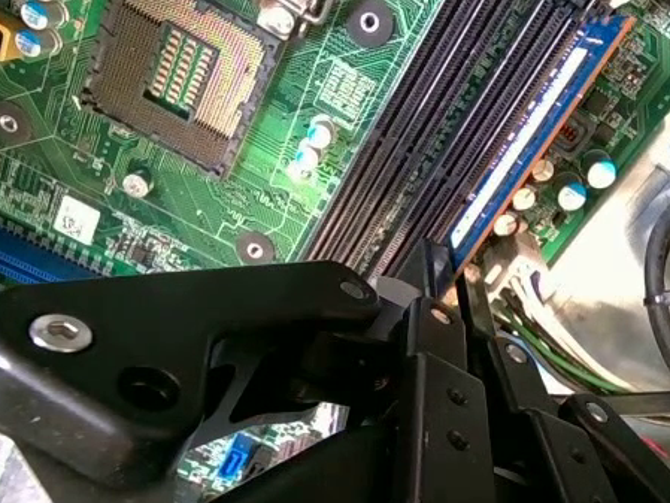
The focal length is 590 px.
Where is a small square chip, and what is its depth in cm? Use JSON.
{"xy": [181, 72], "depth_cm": 15.7}
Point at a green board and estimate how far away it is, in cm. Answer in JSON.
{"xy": [75, 157], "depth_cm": 17.1}
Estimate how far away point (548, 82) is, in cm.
14.5
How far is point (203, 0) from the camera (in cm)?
14.9
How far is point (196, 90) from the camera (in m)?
0.160
